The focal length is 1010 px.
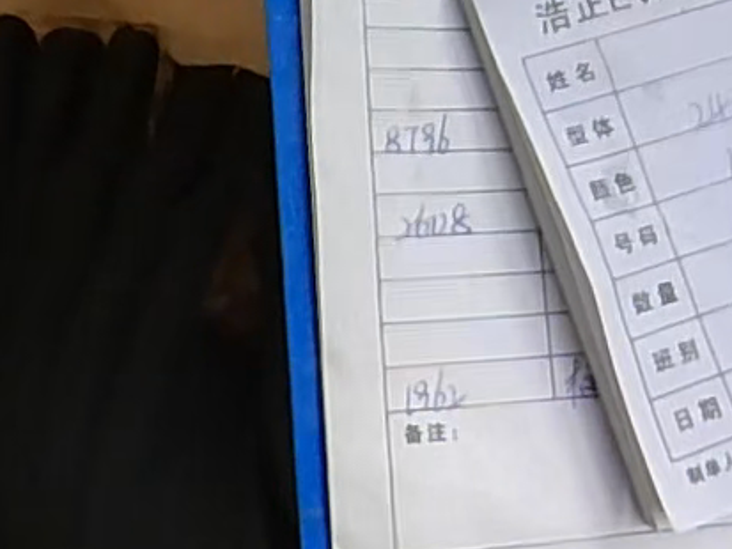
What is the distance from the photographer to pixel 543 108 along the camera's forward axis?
215 millimetres

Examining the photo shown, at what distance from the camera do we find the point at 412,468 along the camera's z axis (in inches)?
8.37

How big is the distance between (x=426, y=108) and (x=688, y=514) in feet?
0.330

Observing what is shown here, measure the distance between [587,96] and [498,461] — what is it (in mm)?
81

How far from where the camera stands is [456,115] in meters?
0.222

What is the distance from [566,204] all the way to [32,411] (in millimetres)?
350

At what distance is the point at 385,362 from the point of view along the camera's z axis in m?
0.214

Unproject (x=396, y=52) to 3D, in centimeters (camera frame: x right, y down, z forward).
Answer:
(0.7, -4.9, 22.1)

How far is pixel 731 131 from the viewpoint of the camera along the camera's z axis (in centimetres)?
22.2

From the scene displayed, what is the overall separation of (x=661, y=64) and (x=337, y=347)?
0.095 m

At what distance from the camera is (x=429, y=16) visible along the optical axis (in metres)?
0.224

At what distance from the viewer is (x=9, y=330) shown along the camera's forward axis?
0.483m

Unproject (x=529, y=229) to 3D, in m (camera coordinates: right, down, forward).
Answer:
(0.036, -0.010, 0.223)

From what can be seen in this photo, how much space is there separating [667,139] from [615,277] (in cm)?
3.5

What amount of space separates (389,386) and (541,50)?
0.080 meters

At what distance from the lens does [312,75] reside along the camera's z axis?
0.214m

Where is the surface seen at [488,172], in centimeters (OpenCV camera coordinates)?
(2.7, -2.3, 22.3)

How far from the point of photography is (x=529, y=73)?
0.711 feet
